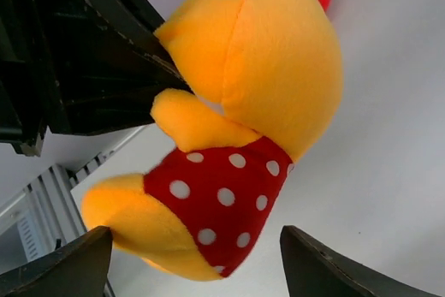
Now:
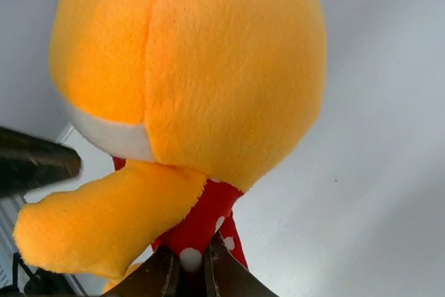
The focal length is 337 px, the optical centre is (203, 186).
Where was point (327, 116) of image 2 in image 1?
[361, 177]
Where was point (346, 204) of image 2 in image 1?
[366, 256]
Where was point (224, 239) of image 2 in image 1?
moved
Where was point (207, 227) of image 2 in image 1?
moved
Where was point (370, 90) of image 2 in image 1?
[402, 162]
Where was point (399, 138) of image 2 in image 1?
[421, 207]
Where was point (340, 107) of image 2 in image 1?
[374, 171]
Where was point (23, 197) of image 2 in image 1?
[70, 191]
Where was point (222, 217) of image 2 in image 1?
moved
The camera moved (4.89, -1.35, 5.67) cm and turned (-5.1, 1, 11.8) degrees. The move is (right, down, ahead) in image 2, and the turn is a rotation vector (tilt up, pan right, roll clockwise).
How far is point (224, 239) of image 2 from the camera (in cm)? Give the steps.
In image 1: it moved, so can't triangulate
Depth by eye ≈ 13.5 cm
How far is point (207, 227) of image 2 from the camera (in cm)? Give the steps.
In image 1: it moved, so can't triangulate
Depth by eye ≈ 11.9 cm
